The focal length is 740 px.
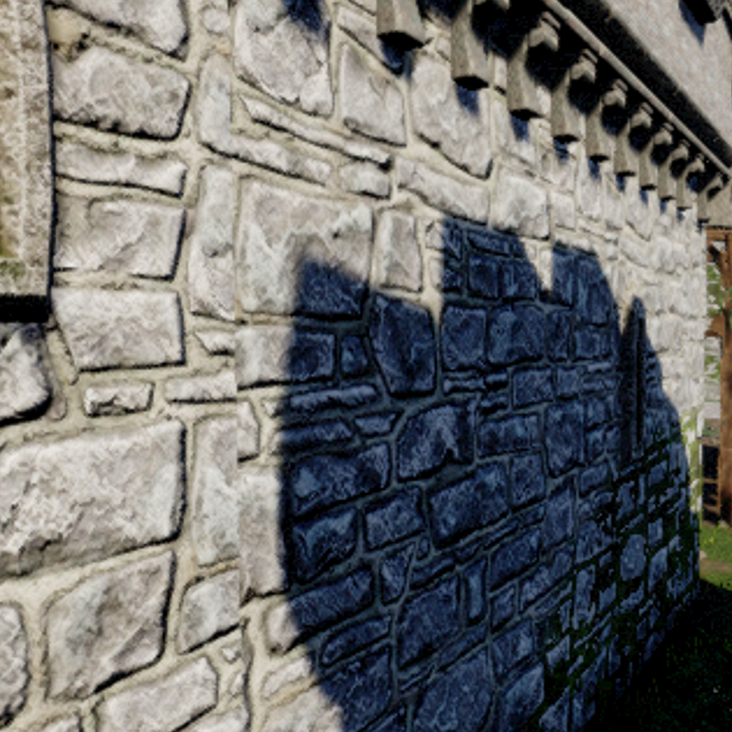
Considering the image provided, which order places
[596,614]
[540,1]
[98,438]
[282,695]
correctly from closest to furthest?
1. [98,438]
2. [282,695]
3. [540,1]
4. [596,614]

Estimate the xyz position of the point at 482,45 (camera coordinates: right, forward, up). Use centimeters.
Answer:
(100, 617, 266)

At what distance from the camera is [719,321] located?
19.7 metres

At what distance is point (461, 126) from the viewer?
6197 mm

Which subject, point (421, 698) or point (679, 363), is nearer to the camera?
point (421, 698)

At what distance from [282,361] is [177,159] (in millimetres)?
1281

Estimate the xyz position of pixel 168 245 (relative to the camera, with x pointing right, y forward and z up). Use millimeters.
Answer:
(-951, 3946, 596)

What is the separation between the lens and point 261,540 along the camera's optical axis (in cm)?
452

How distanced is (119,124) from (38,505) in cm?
176

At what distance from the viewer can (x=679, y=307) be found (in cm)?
1194

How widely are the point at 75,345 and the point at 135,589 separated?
1220mm

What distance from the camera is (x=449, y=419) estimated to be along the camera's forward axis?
20.2 ft

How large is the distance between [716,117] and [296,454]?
10434mm

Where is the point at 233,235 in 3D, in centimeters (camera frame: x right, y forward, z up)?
(-70, 432, 71)

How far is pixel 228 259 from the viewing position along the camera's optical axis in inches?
167

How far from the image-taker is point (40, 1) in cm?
330

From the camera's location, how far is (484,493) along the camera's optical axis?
21.9 feet

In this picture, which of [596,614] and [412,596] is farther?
[596,614]

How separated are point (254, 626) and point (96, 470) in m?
1.45

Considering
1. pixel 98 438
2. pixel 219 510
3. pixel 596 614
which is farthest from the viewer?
pixel 596 614

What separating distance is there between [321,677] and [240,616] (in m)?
0.93

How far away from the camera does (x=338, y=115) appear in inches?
196

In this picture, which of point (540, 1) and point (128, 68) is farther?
point (540, 1)
